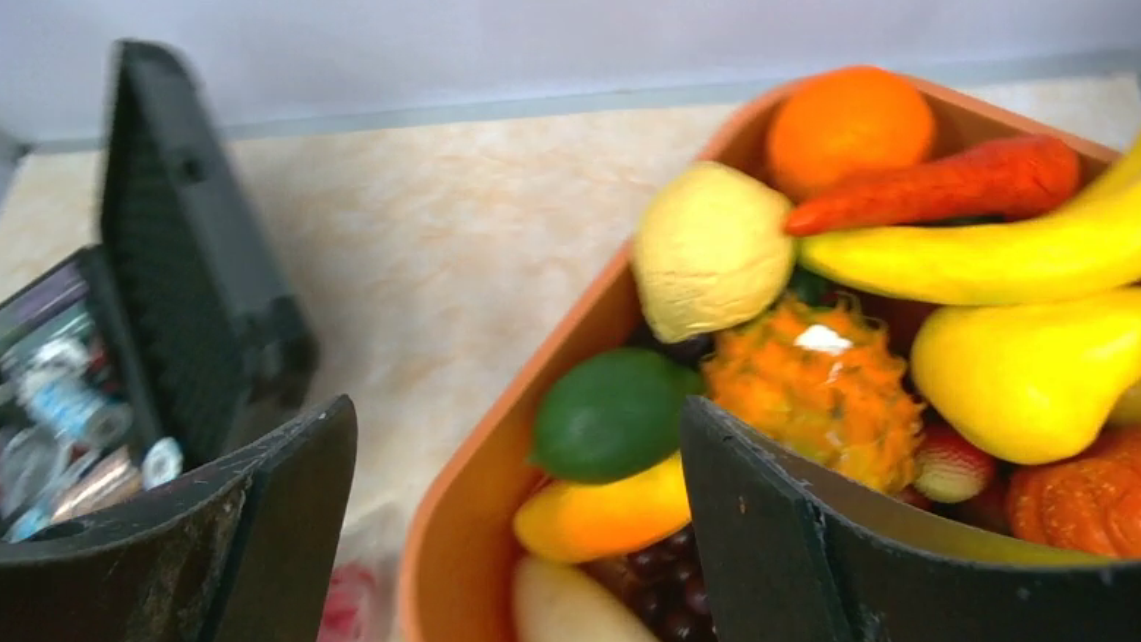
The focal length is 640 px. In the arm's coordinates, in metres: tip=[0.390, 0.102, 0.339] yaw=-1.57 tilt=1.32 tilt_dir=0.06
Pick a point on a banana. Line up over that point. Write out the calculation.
Banana: at (1070, 253)
Where the gripper would land: (623, 525)
Offset right in the image ≈ 0.190 m
Offset up in the image ≈ 0.081 m
Image right, in the arm's axes = (cos(yaw), sin(yaw)) = (cos(-1.57), sin(-1.57)) = (0.001, -1.000)
Image up, in the arm's axes = (-sin(yaw), cos(yaw)) = (1.000, 0.001)
Move = offset right * image right + offset up * image up = 0.190 * (0.001, -1.000) + 0.081 * (1.000, 0.001) = (0.081, -0.190) m
Goal = tip + move = (0.390, 0.102) + (0.081, -0.190) = (0.471, -0.088) m
Distance to move = sqrt(0.081^2 + (-0.190)^2) = 0.207 m
Lined up before the move (within 0.02 m)? 0.207 >= 0.02, so no
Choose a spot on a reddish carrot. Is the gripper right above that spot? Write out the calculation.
Reddish carrot: at (1014, 176)
Where the gripper would land: (623, 525)
Offset right in the image ≈ 0.186 m
Offset up in the image ≈ 0.124 m
Image right, in the arm's axes = (cos(yaw), sin(yaw)) = (cos(-1.57), sin(-1.57)) = (0.001, -1.000)
Image up, in the arm's axes = (-sin(yaw), cos(yaw)) = (1.000, 0.001)
Move = offset right * image right + offset up * image up = 0.186 * (0.001, -1.000) + 0.124 * (1.000, 0.001) = (0.124, -0.186) m
Goal = tip + move = (0.390, 0.102) + (0.124, -0.186) = (0.514, -0.084) m
Distance to move = sqrt(0.124^2 + (-0.186)^2) = 0.224 m
Lined up (within 0.02 m)? 0.224 >= 0.02, so no
